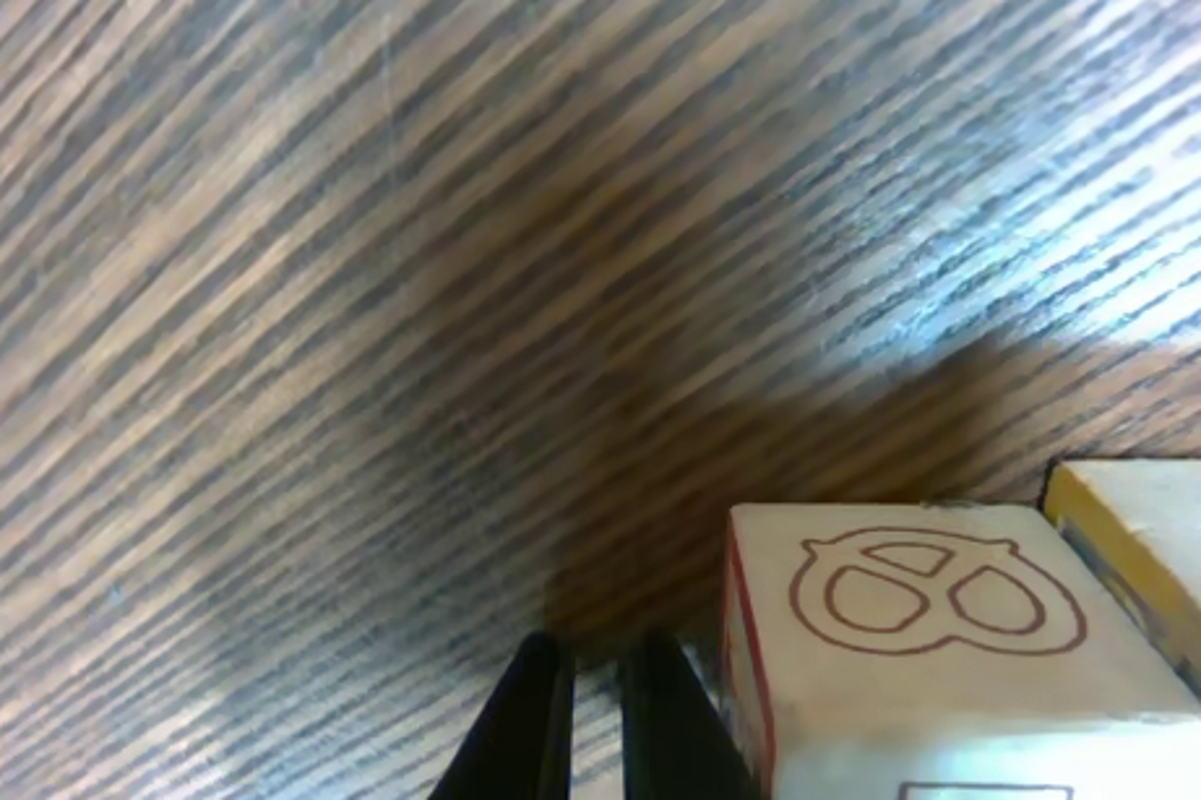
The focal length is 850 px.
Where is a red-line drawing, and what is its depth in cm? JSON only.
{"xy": [926, 558], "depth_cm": 7.5}
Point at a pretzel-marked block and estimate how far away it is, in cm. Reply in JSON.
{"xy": [960, 707], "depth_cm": 5.9}
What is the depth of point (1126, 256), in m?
0.073
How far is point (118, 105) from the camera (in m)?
0.077
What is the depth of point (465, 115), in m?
0.074
